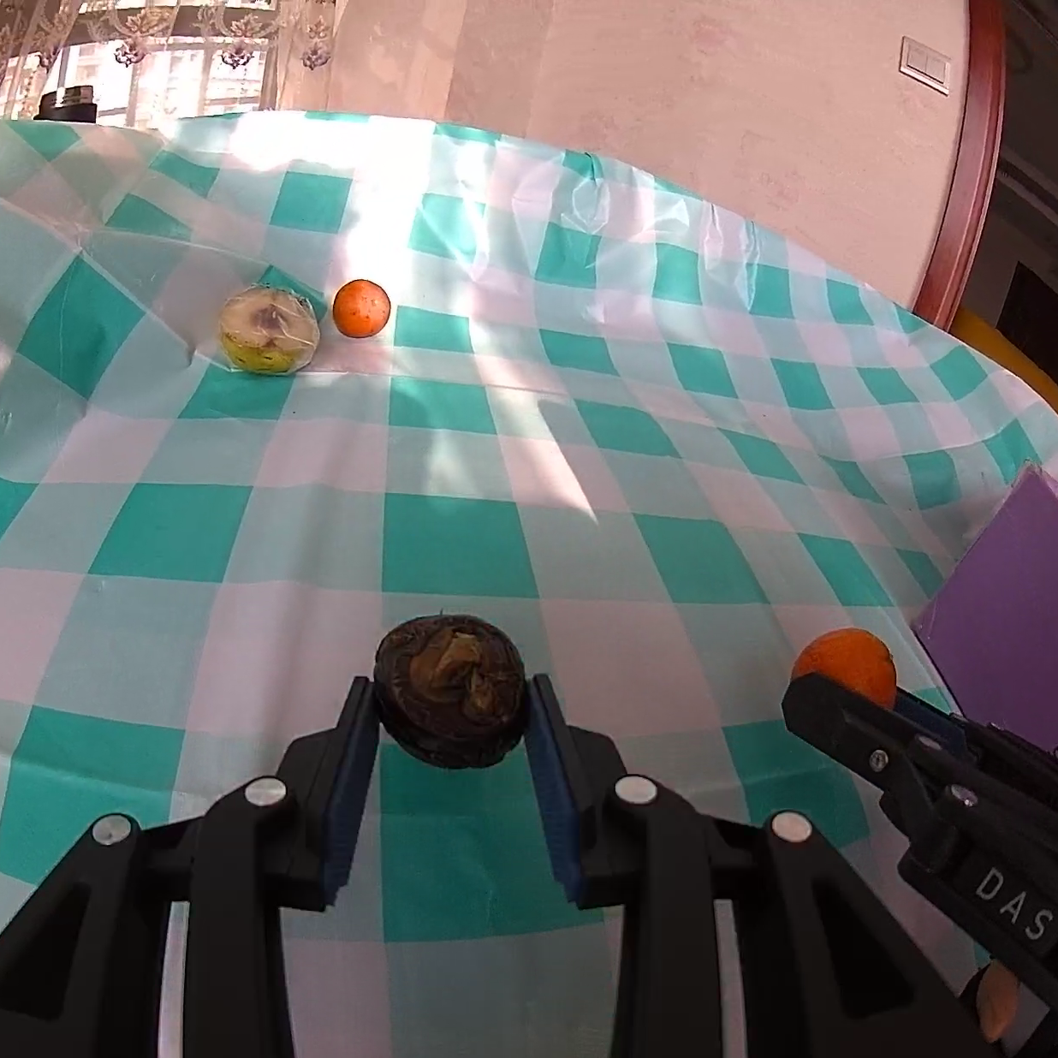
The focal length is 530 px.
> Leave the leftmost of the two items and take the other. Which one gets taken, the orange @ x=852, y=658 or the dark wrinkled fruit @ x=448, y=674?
the orange
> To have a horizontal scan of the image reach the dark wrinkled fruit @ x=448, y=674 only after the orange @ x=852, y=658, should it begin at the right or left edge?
right
